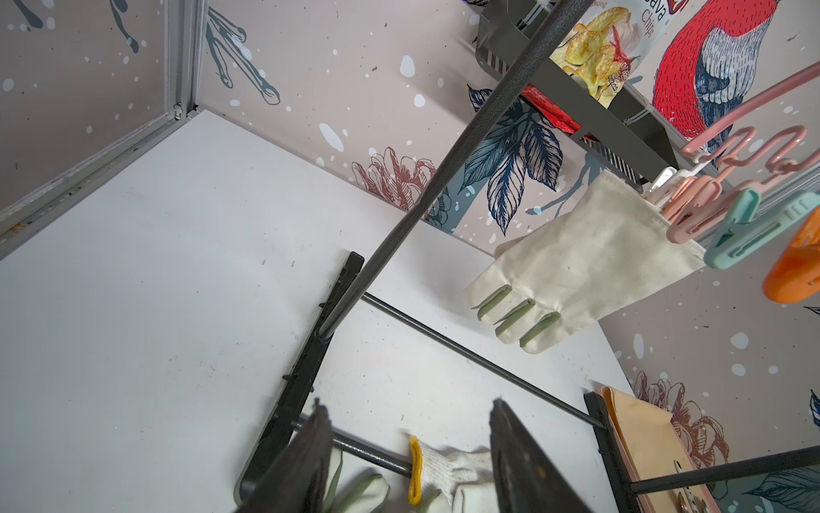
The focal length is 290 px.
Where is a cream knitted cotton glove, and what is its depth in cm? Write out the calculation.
Position in the image: (599, 259)
Endpoints: (501, 340), (659, 213)
Size in the image = sqrt((659 - 501)**2 + (340 - 213)**2) = 203 px
True size ~ 23.3 cm
Depth = focal length * true size / size in the image = 290 * 23.3 / 203 = 33.3 cm
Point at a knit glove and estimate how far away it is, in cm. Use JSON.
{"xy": [440, 473], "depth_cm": 33.5}
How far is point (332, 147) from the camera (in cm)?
63.3
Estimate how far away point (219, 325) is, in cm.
33.0
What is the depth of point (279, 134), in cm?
61.1
